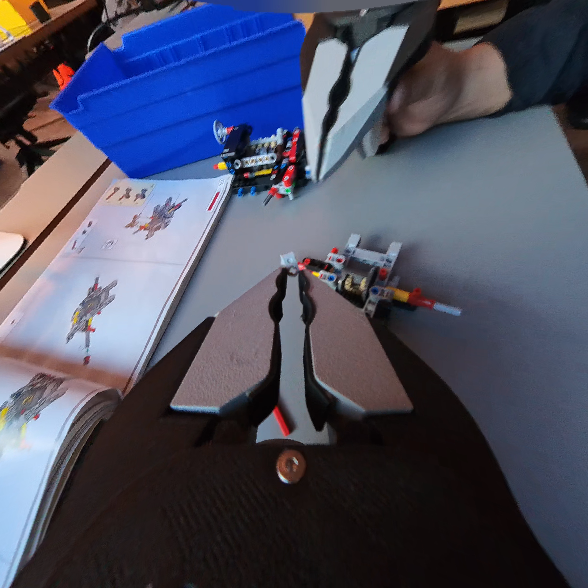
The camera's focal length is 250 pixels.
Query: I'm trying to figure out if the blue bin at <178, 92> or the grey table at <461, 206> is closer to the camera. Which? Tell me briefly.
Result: Looks like the grey table.
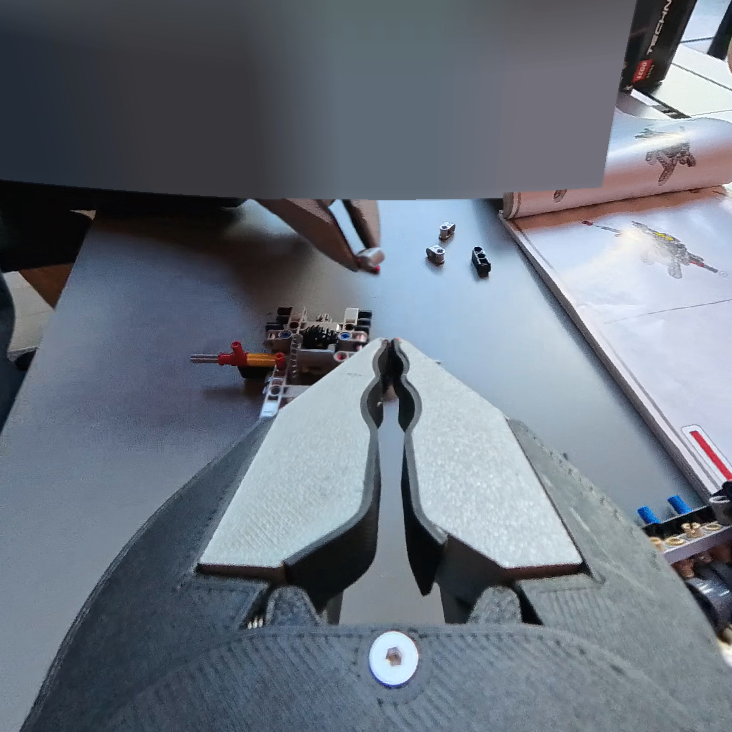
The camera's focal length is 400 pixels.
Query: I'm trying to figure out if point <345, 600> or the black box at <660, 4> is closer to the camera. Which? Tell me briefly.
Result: Looks like point <345, 600>.
